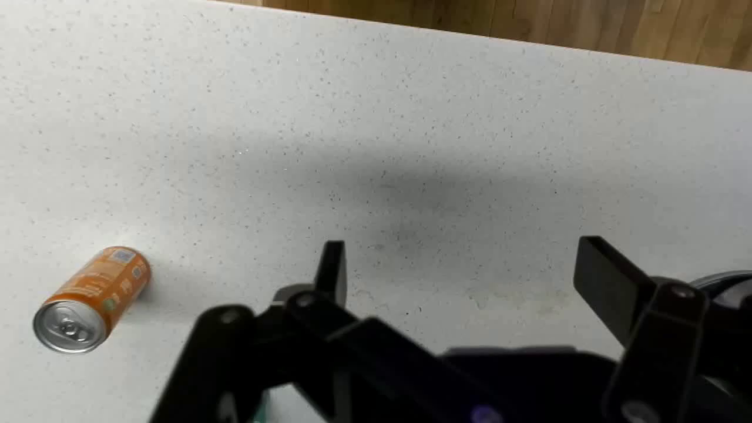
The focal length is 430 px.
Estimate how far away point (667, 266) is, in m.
0.55
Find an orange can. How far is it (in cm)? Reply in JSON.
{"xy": [93, 299], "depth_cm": 35.9}
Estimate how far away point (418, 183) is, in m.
0.46
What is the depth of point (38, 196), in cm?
41.5
